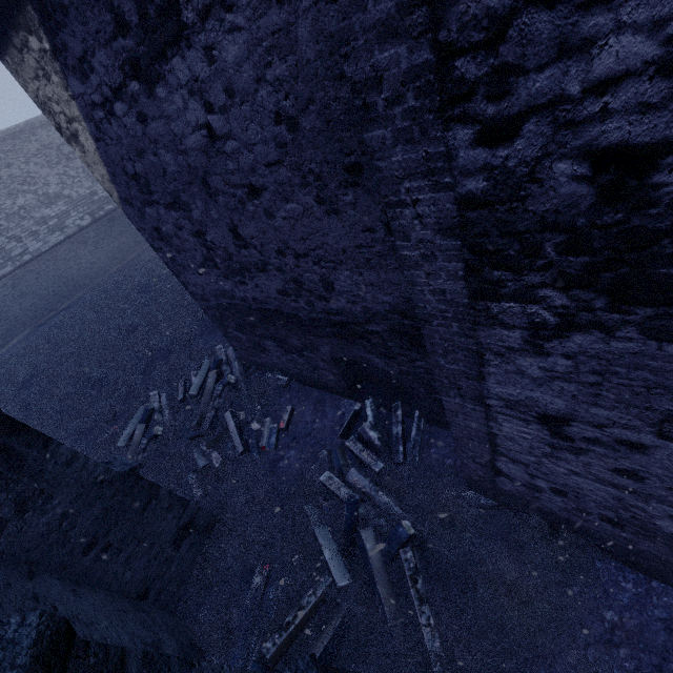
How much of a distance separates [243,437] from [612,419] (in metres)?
6.02

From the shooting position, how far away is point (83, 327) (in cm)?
1538

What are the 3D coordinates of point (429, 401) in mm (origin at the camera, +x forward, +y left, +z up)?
(5133, -1420, -986)

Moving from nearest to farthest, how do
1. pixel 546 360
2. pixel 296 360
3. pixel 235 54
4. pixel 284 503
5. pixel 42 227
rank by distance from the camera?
pixel 546 360 → pixel 235 54 → pixel 284 503 → pixel 296 360 → pixel 42 227

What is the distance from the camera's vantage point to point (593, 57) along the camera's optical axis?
3.85 feet

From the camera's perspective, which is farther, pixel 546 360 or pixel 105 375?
pixel 105 375

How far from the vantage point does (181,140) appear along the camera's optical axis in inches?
149

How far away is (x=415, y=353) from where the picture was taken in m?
4.40

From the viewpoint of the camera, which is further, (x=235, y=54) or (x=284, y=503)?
(x=284, y=503)

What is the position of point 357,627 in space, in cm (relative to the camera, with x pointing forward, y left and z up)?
(381, -23, -329)

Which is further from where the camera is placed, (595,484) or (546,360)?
(595,484)

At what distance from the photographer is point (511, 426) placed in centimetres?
301

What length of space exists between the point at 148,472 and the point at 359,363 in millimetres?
5039

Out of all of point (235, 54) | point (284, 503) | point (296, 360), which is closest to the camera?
point (235, 54)

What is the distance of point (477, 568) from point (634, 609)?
1.47m

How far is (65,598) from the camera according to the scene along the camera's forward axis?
3.36 m

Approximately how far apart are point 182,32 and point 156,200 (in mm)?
2806

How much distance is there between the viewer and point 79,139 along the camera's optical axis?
5.11m

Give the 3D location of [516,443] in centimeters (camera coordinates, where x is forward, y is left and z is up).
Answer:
(315, -169, -100)

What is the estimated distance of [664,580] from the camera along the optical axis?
3.43 m

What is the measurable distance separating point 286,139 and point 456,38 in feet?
6.50

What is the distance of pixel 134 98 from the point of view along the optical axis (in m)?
3.72

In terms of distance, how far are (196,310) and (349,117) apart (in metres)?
10.6
